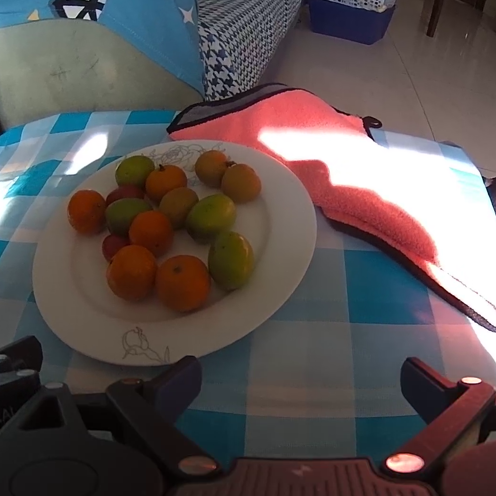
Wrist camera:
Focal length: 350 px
If this shot were displayed unmirrored, unlike a selfie preview, is the orange @ x=133, y=269 on the left or right of the green fruit @ x=230, y=256?
Answer:
Left
Moving the center of a region of interest from the orange @ x=133, y=269 over to the green fruit @ x=230, y=256, is the horizontal move to the right or left?
Answer:
Right
Where would you grab the pink towel @ x=388, y=194, its left or right side, to pull it in toward the middle of the image?
Answer:
Left
